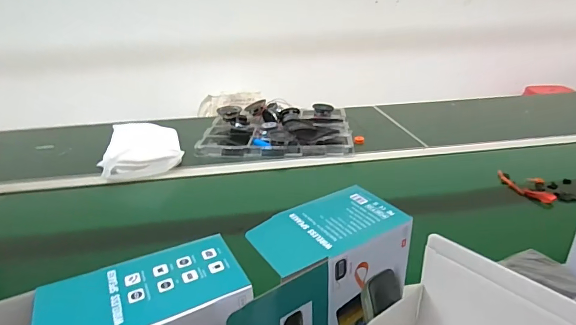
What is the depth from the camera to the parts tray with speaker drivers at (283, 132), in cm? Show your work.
Opposite edges: (195, 143), (353, 143)
Real span parallel to the image plane ≈ 44.2 cm
Span in the image = 353 − 195 = 158 px
Focal length ≈ 380 px
Depth = focal length × real span ÷ span in the image = 380 × 44.2 ÷ 158 = 106.3 cm
